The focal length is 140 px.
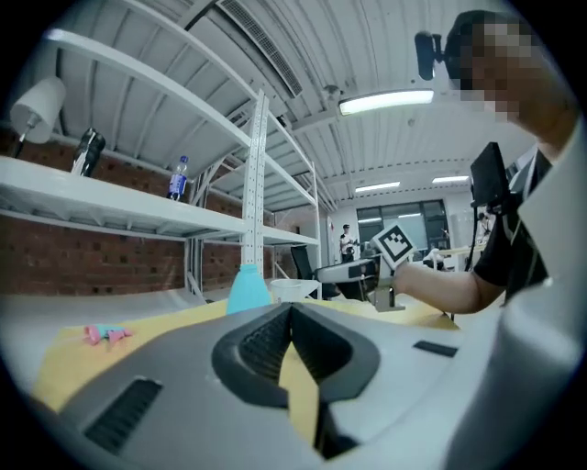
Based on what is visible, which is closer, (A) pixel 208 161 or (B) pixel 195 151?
(B) pixel 195 151

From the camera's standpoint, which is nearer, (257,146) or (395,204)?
(257,146)

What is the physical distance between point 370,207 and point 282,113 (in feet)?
14.70

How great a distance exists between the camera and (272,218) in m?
1.75

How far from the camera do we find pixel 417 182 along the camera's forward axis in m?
3.35

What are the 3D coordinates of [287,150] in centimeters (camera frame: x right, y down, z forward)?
(-5.8, -78.2, 115.5)

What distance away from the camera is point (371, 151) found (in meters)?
2.37

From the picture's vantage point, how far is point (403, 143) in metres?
2.01

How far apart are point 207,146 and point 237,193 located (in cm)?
58.4

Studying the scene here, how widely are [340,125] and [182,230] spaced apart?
2519 mm

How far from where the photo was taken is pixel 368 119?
1649mm

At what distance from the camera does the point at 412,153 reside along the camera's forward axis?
223.2 cm

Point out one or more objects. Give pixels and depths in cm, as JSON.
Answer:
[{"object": "container", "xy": [249, 289], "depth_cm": 17.3}]

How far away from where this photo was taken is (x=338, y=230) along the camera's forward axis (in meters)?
5.05

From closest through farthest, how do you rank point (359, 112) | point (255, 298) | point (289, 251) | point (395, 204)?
point (255, 298), point (359, 112), point (289, 251), point (395, 204)

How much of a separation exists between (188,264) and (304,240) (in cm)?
82.7

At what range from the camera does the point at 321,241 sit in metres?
2.27

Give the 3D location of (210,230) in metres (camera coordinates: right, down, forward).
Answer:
(-0.396, -0.020, 0.602)
